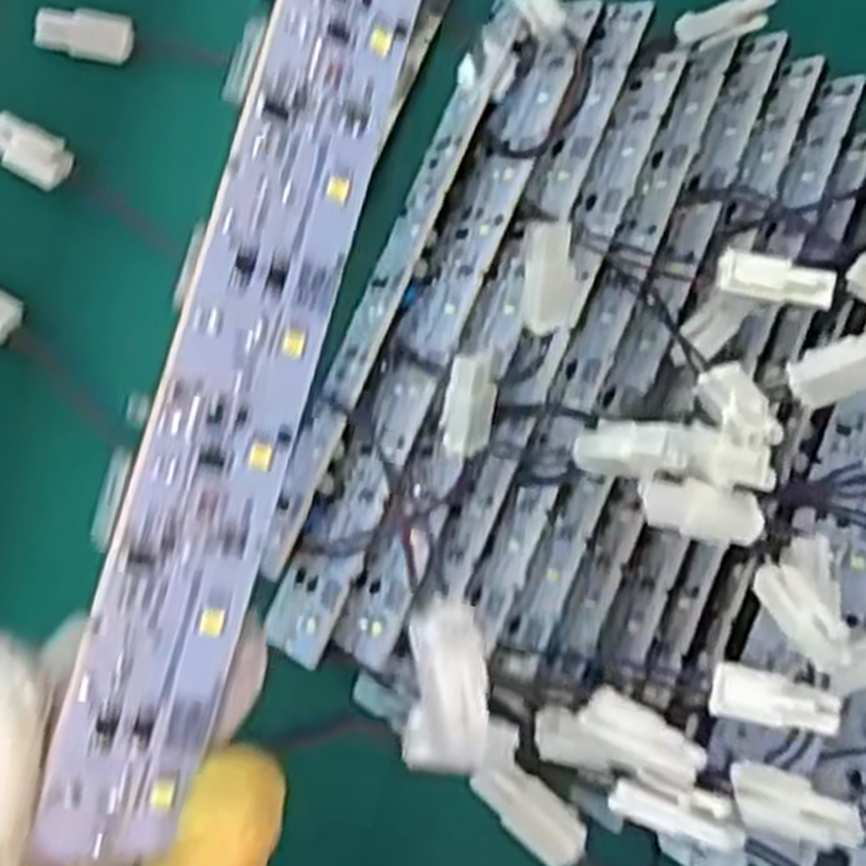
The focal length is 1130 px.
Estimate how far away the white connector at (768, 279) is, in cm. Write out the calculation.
Edges: (716, 268), (834, 296)
Physical size ≈ 2.9 cm
Size in the image = sqrt((834 - 716)^2 + (296 - 268)^2) = 121 px
Depth = focal length * physical size / size in the image = 1130 * 2.9 / 121 = 27.1 cm
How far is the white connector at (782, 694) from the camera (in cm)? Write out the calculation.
Edges: (711, 687), (841, 714)
Physical size ≈ 2.8 cm
Size in the image = sqrt((841 - 711)^2 + (714 - 687)^2) = 133 px
Depth = focal length * physical size / size in the image = 1130 * 2.8 / 133 = 23.8 cm
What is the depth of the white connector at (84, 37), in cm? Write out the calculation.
Edges: (33, 23), (136, 43)
Physical size ≈ 3.0 cm
Size in the image = sqrt((136 - 33)^2 + (43 - 23)^2) = 105 px
Depth = focal length * physical size / size in the image = 1130 * 3.0 / 105 = 32.3 cm
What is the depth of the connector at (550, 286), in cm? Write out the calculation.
Edges: (550, 221), (550, 337)
Physical size ≈ 2.7 cm
Size in the image = 337 - 221 = 116 px
Depth = focal length * physical size / size in the image = 1130 * 2.7 / 116 = 26.3 cm
